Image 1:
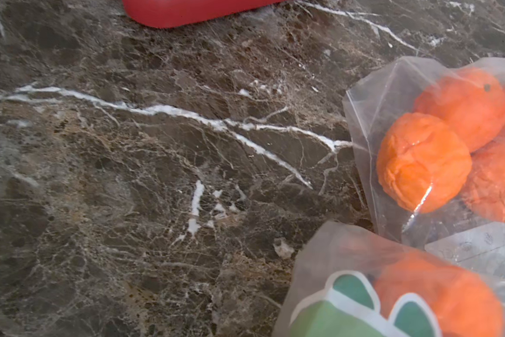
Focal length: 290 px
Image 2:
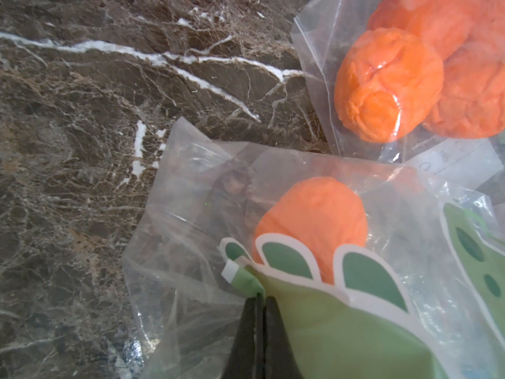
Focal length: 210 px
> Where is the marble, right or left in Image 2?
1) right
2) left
2) left
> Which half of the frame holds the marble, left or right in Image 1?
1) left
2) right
1) left
